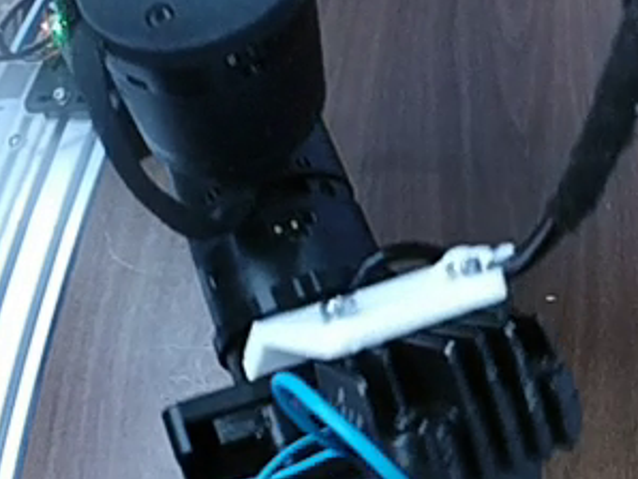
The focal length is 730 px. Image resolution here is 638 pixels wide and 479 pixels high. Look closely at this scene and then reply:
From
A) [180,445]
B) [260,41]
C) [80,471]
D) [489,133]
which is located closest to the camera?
[260,41]

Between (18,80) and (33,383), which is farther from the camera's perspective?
(18,80)

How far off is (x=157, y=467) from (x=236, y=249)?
209 mm

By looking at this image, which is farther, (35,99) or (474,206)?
(35,99)

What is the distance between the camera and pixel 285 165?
0.206 meters

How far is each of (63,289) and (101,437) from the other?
98 millimetres

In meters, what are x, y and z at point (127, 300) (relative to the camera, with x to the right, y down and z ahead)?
(-0.114, 0.037, 0.423)

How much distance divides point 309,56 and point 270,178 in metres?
0.046

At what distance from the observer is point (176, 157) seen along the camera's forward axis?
190 millimetres

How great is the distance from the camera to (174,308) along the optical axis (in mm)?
415

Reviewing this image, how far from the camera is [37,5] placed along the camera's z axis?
1.869 feet

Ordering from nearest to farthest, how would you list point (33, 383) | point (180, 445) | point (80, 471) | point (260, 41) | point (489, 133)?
1. point (260, 41)
2. point (180, 445)
3. point (80, 471)
4. point (33, 383)
5. point (489, 133)

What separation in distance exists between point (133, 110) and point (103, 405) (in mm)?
260

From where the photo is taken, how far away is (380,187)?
43.6cm

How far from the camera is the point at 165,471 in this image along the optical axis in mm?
370

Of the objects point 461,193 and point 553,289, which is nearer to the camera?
point 553,289

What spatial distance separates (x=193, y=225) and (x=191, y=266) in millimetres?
214

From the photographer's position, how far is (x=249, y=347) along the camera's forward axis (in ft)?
0.643

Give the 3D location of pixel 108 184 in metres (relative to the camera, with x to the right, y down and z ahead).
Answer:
(-0.140, -0.034, 0.467)

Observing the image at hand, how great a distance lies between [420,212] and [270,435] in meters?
0.261

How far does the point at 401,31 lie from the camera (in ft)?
1.629

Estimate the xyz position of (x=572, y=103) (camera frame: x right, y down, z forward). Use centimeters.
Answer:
(16.4, -8.8, 44.6)

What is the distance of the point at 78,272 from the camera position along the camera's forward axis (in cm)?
43.7
